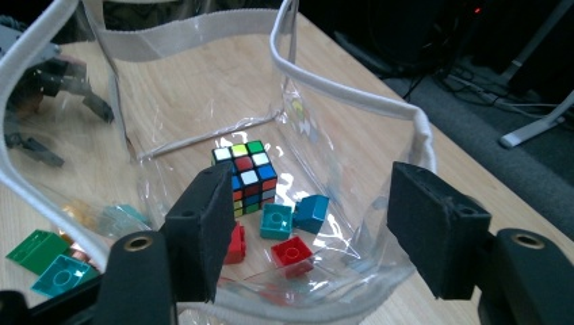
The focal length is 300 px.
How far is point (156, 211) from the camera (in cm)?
32.0
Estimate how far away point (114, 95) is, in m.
0.270
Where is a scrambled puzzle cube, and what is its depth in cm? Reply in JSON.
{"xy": [253, 179], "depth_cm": 29.1}
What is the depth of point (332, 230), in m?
0.332
